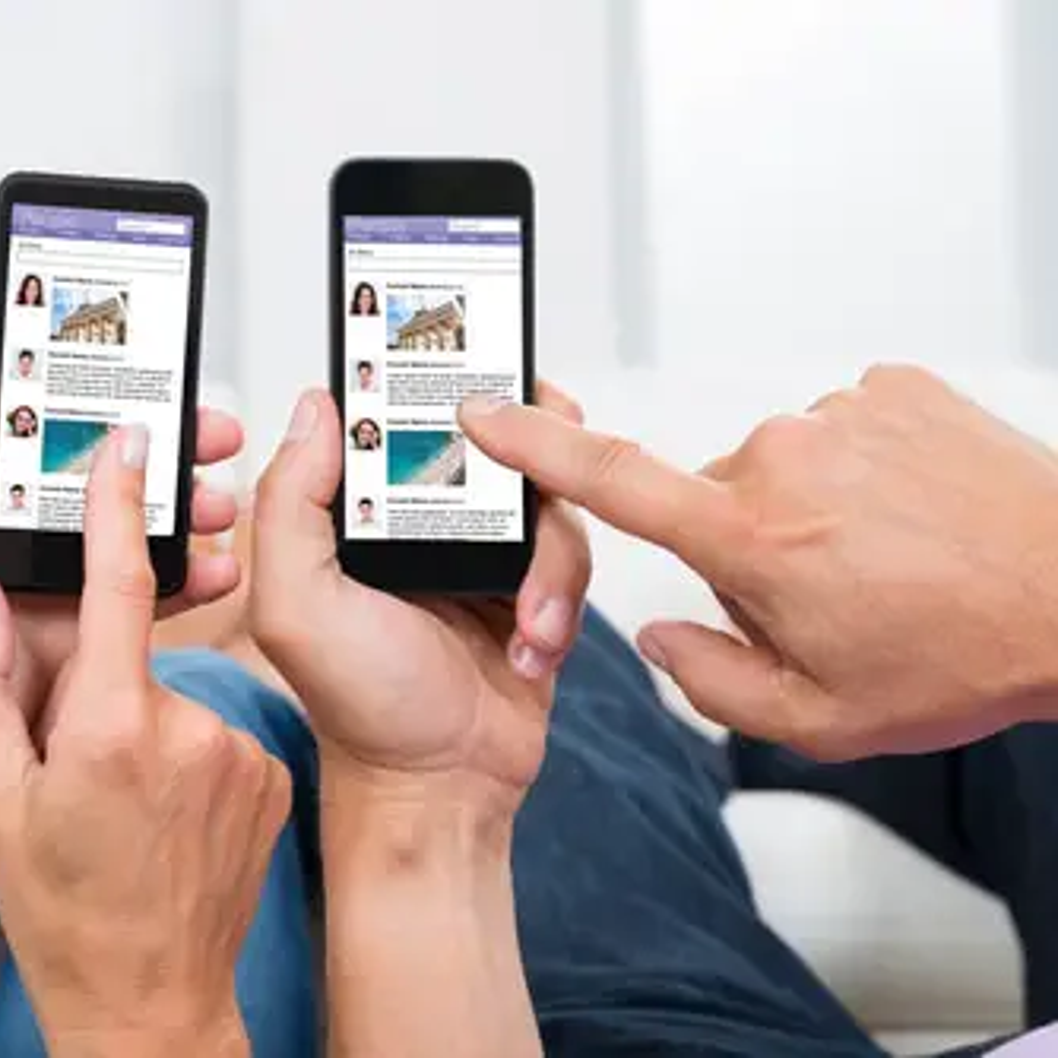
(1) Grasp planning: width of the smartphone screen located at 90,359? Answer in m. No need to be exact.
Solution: I'd estimate 0.05m.
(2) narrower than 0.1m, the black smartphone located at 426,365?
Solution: Yes.
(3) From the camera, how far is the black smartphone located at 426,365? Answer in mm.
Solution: I'd estimate 795mm.
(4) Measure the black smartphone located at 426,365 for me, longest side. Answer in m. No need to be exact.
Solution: I make the black smartphone located at 426,365 about 0.12m.
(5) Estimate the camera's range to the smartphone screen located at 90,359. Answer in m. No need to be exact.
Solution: The depth is 0.78m.
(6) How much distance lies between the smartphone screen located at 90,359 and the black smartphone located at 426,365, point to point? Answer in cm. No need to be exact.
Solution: About 10cm.
